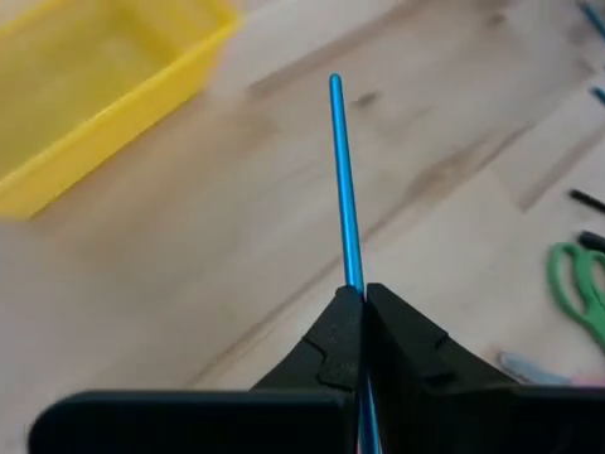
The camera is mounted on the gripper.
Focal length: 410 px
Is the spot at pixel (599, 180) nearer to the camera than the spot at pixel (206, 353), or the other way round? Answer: The spot at pixel (206, 353).
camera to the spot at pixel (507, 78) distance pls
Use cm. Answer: 30.7 cm.
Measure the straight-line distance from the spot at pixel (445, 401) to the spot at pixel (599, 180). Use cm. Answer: 33.4 cm.
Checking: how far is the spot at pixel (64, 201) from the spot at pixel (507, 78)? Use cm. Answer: 31.2 cm.
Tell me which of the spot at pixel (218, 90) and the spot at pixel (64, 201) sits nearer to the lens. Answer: The spot at pixel (64, 201).
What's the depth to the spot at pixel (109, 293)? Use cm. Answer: 21.1 cm.
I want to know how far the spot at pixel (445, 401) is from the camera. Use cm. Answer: 5.1 cm.
